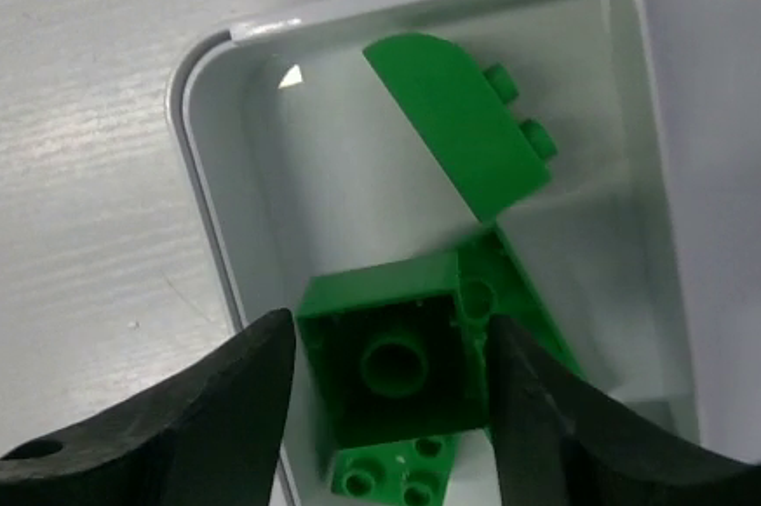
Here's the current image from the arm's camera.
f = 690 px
If you stood in front of the camera looking at it, would the white tray at (x=740, y=232) be on your right? no
For a person standing where the camera is and facing the same way, which hand, left or right, is nearer to the white tray at (x=740, y=232)? right
